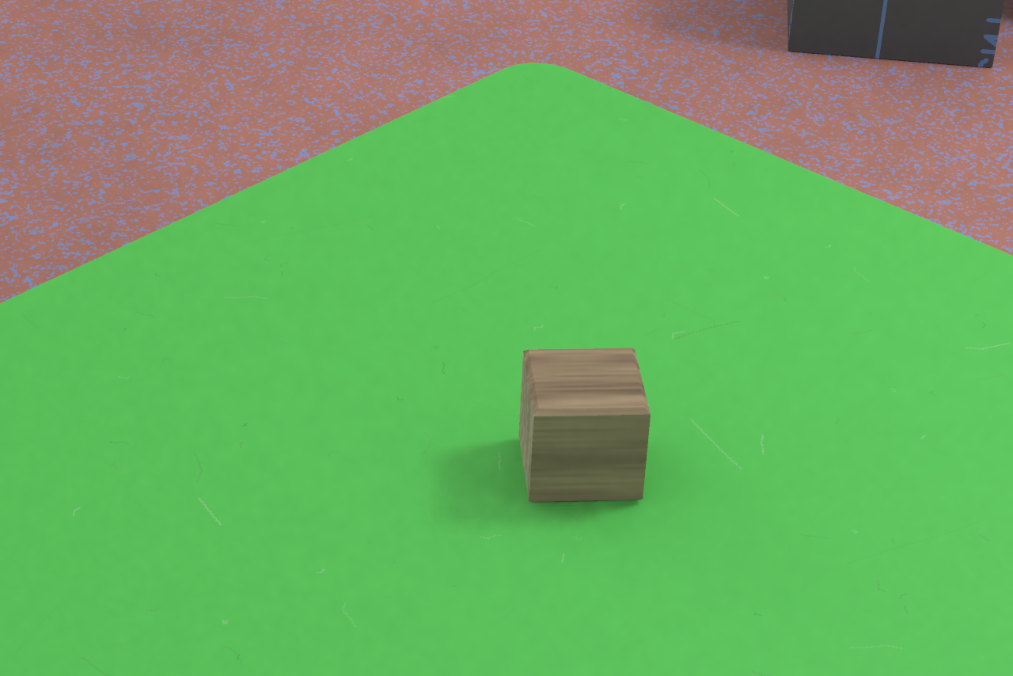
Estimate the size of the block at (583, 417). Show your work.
True size ~ 4.3 cm
Opposite edges: (583, 348), (585, 501)
Size in pixels = sqrt((585 - 583)**2 + (501 - 348)**2) = 153 px
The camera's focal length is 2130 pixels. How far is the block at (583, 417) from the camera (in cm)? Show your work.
Depth = focal length * true size / size in pixels = 2130 * 4.3 / 153 = 59.9 cm
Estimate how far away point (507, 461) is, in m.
0.615
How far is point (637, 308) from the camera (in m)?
0.687
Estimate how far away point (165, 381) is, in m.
0.642
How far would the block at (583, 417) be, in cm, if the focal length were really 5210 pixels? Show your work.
Depth = focal length * true size / size in pixels = 5210 * 4.3 / 153 = 146.4 cm
